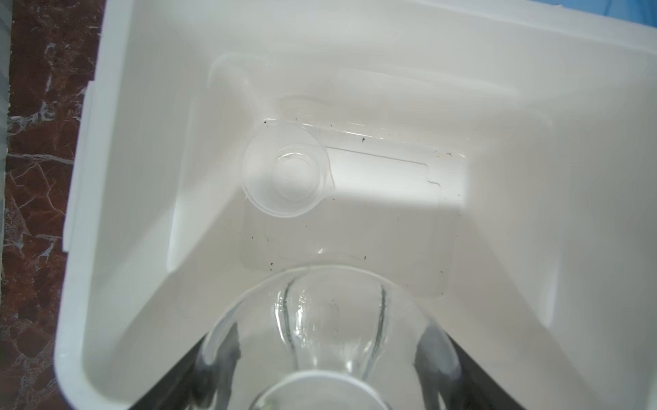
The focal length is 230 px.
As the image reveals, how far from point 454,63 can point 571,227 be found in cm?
13.9

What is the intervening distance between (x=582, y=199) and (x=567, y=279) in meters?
0.057

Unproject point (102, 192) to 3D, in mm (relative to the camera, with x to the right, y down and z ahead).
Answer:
(-114, -6, 117)

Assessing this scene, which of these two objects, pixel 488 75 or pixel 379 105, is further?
pixel 379 105

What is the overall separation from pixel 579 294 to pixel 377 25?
0.220 m

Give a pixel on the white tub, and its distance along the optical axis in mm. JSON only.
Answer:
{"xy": [124, 178], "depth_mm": 127}

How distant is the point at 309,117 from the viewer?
278 millimetres

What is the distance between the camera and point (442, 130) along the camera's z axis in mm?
254

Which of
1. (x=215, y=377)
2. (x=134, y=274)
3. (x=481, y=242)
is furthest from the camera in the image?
(x=481, y=242)

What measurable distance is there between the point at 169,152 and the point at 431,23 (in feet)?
0.599

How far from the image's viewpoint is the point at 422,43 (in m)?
0.149

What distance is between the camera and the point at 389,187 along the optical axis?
0.291m

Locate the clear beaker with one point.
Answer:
(284, 175)

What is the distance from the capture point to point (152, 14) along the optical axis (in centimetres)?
12.5

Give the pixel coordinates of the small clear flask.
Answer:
[330,319]

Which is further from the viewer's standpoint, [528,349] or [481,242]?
[481,242]

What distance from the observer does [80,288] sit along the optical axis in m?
0.116

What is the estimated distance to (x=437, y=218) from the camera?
0.295 meters

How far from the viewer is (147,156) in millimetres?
140

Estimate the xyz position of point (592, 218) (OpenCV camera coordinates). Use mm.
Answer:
(177, 9, 153)
